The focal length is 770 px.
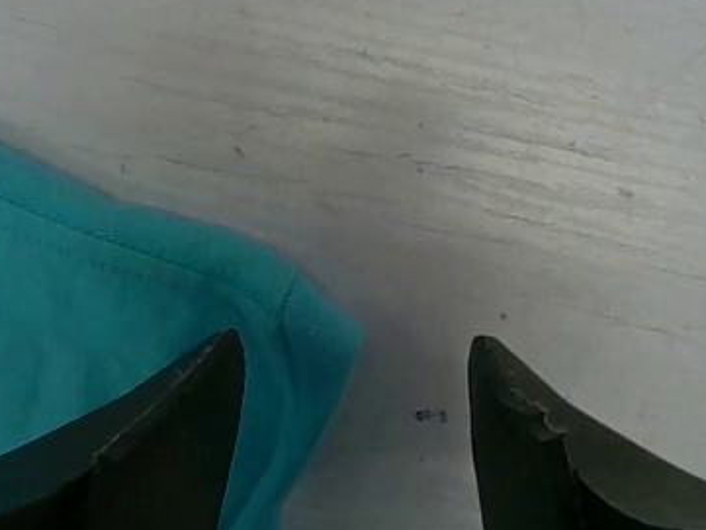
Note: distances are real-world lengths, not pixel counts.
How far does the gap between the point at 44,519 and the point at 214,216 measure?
10.8 centimetres

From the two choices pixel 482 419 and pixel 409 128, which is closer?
pixel 482 419

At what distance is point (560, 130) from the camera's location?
6.40 inches

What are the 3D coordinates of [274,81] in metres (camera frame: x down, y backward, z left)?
(-0.039, -0.163, 0.016)

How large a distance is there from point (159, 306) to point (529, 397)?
0.085 meters

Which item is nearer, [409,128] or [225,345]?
[225,345]

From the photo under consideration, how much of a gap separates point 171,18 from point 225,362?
0.075 metres

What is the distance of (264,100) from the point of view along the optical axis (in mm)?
164

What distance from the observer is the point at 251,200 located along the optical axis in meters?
0.167

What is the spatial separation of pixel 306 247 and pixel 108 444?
8.3cm

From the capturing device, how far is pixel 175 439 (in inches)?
4.07

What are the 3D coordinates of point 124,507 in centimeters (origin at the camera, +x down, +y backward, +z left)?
(2.6, -8.3, 2.5)

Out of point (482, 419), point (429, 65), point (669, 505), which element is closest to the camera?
point (669, 505)

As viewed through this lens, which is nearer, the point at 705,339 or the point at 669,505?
the point at 669,505

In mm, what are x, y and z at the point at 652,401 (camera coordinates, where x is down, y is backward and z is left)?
(31, -169, -67)

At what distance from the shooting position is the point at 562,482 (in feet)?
0.262

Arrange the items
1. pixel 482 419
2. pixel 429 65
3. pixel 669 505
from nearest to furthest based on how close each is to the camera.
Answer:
pixel 669 505 < pixel 482 419 < pixel 429 65

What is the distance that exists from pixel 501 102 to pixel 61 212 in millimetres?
95

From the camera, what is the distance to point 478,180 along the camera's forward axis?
0.540 ft

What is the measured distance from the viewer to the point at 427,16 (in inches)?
6.33

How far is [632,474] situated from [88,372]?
11.7 cm

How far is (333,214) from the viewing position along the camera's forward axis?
16.6 centimetres

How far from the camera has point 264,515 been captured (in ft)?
0.547
